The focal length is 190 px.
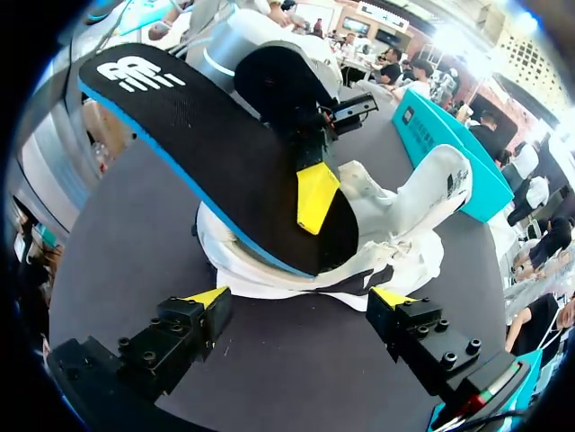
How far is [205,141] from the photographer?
0.067 meters

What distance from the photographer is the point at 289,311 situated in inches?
7.11

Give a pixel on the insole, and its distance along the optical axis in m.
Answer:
(207, 153), 0.067 m

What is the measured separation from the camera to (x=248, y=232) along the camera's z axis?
76 mm

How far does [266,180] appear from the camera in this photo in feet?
0.305

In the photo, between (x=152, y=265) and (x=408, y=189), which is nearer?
(x=408, y=189)

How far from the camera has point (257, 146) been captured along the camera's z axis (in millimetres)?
94

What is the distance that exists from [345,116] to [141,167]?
330 millimetres

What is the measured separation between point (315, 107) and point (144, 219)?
24.9 cm

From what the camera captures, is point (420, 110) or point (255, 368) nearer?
point (255, 368)

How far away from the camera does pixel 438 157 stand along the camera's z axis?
0.113 meters

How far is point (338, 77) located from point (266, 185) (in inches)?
7.82

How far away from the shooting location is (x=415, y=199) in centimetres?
13.1

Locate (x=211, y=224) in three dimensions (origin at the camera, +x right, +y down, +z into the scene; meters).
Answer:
(-0.055, 0.002, 0.108)

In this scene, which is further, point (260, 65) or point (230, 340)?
point (230, 340)

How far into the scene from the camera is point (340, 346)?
168mm

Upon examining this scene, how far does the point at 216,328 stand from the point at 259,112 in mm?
168

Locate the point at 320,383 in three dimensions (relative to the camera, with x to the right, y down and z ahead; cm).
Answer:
(2.0, 16.8, 14.2)
